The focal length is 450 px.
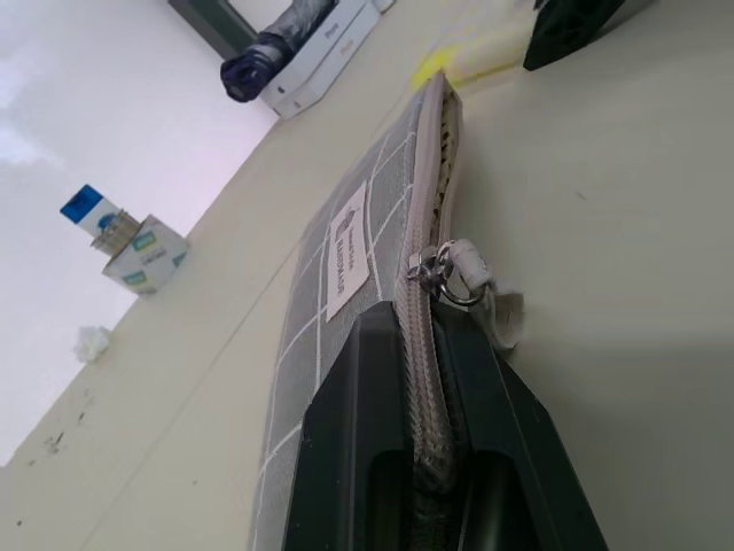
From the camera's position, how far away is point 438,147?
142 millimetres

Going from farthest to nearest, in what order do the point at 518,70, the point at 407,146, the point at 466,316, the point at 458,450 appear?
the point at 518,70 > the point at 407,146 > the point at 466,316 > the point at 458,450

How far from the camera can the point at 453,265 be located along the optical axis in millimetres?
88

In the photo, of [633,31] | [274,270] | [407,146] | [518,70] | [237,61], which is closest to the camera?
[407,146]

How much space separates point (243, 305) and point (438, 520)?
0.294 metres

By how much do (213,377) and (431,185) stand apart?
227 mm

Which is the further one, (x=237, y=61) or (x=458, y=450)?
(x=237, y=61)

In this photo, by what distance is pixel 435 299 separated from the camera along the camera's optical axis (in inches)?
3.38

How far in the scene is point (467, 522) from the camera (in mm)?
61

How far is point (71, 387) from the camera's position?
0.581 meters

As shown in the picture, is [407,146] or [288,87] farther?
[288,87]

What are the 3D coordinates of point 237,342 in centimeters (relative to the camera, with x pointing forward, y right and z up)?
(30.4, -8.4, -4.3)

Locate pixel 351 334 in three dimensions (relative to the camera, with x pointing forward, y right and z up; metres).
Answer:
(0.077, -0.002, -0.010)

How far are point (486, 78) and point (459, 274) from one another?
0.720 feet

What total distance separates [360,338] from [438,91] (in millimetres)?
122

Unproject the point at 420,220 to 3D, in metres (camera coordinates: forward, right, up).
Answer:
(0.112, 0.014, 0.014)

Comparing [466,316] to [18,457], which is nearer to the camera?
[466,316]

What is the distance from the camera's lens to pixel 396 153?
0.523ft

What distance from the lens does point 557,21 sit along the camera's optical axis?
211 mm

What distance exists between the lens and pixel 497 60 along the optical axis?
0.841ft

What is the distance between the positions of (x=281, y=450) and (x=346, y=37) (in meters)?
0.595

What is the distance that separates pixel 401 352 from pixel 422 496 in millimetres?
21

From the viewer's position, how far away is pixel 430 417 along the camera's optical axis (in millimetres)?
63
